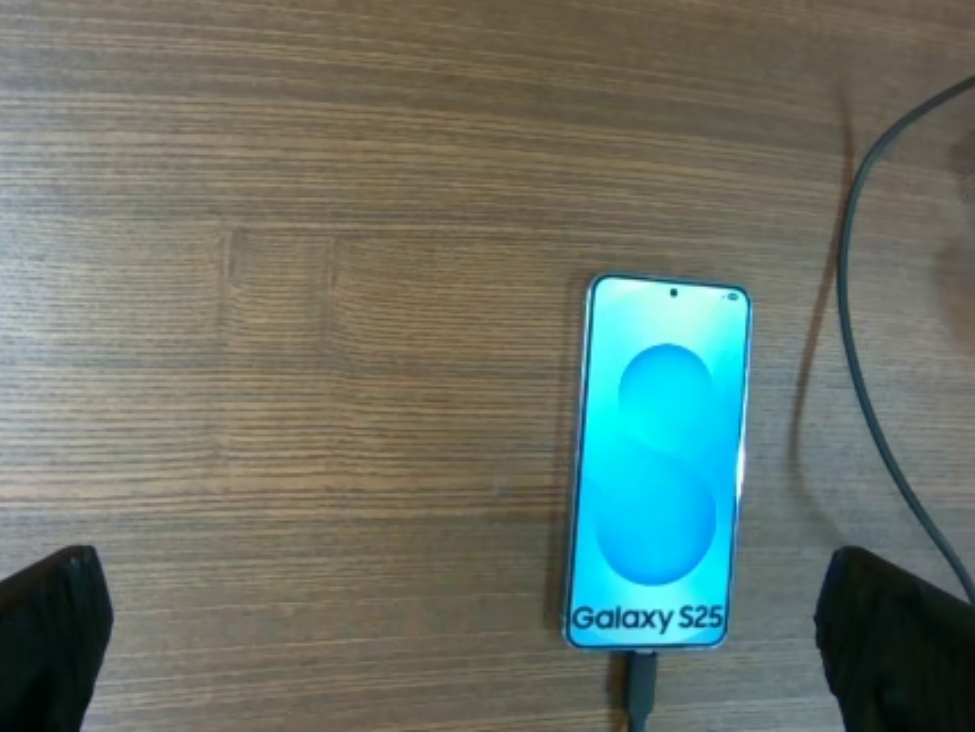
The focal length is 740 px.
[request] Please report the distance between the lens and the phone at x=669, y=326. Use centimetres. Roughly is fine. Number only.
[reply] 29
